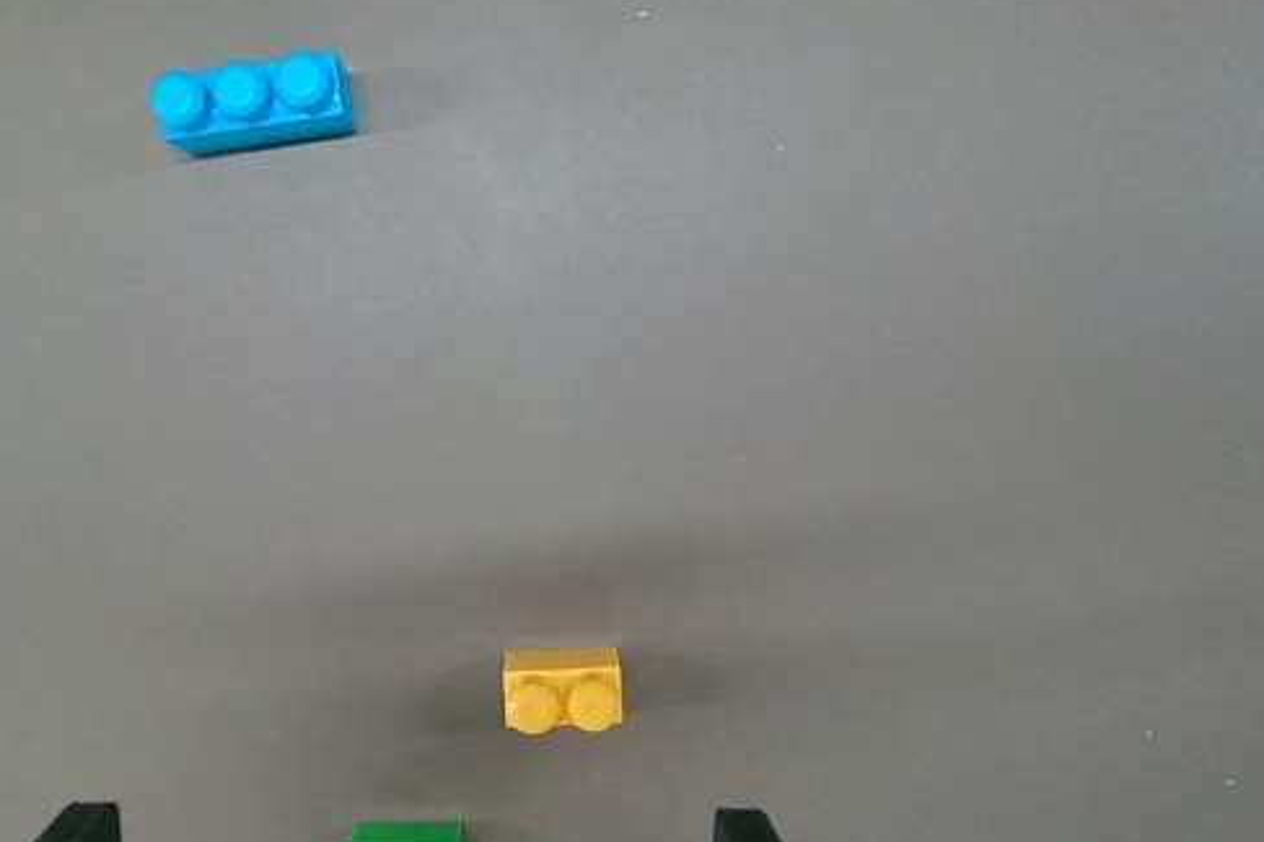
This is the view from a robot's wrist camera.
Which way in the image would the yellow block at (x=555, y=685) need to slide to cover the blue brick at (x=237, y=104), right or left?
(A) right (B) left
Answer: (B) left
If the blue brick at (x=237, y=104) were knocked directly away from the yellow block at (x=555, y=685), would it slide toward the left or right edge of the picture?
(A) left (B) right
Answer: (A) left
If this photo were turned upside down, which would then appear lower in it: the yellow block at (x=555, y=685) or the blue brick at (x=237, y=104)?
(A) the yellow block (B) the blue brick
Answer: (B) the blue brick
